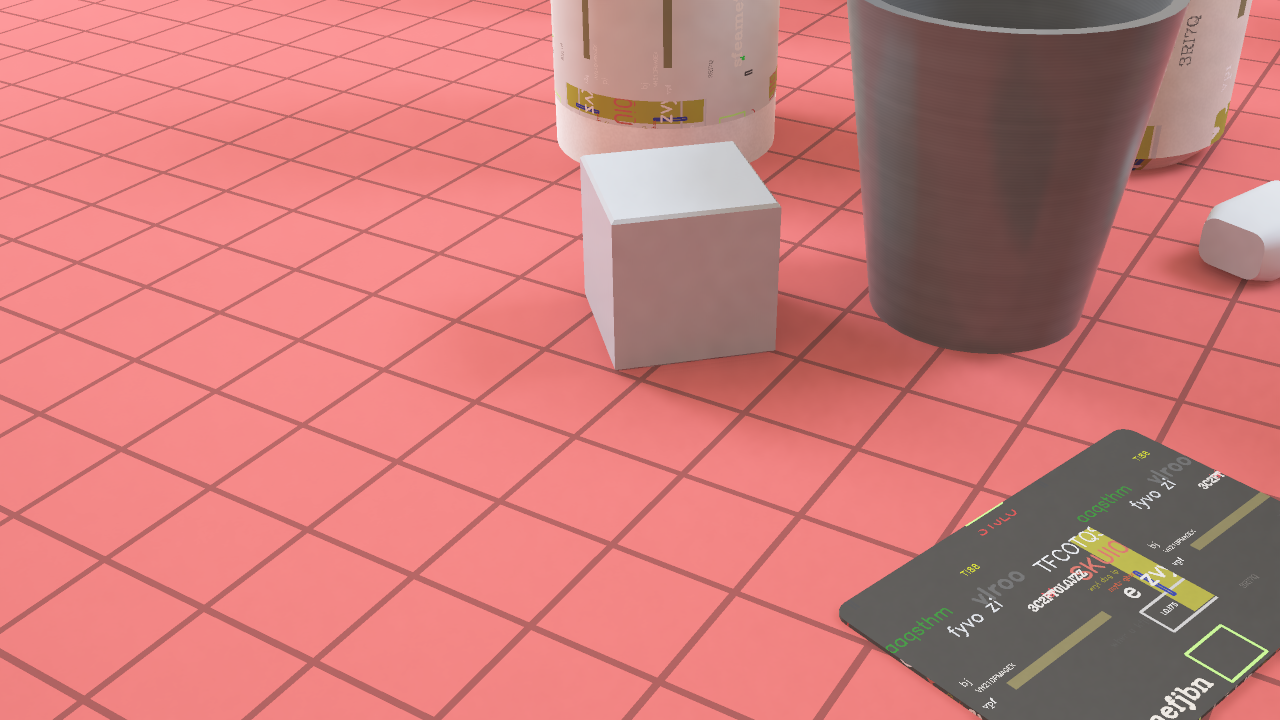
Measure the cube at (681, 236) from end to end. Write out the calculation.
True size ≈ 4.9 cm
Edge pixels: (673, 147), (694, 360)
Size in the image = √((694 − 673)² + (360 − 147)²) = 214 px
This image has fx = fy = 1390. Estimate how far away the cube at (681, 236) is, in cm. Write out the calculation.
Distance from the camera = focal length × true size / size in the image = 1390 × 4.9 / 214 = 31.8 cm
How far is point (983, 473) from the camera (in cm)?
27.2
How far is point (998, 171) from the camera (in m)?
0.281
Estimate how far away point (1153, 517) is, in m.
0.258
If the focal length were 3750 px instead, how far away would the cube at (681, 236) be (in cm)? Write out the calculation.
Distance from the camera = focal length × true size / size in the image = 3750 × 4.9 / 214 = 85.9 cm
